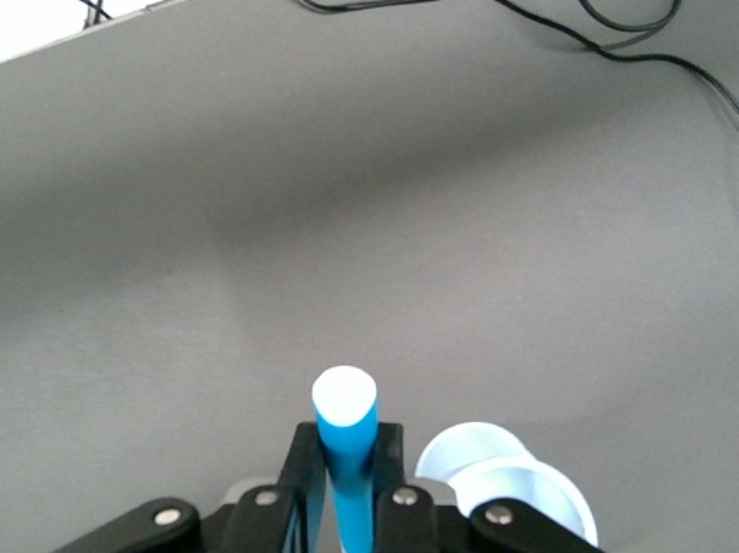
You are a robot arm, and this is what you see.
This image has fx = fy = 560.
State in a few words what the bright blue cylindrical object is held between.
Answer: The black gripper fingers
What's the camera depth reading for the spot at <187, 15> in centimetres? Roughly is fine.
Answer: About 41 centimeters
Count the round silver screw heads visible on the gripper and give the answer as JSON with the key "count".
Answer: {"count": 4}
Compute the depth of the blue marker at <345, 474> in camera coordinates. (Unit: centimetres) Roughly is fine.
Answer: About 15 centimeters
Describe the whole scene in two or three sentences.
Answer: A black gripper at the bottom of the view holds a bright blue cylindrical object with a white end, over a plain grey surface. To its right is a pale bluish-white, rounded, cup-like shape, partly hidden by the gripper. Black cables run along the top, and a soft shadow crosses the surface.
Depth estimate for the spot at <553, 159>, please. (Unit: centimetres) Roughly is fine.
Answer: About 40 centimeters
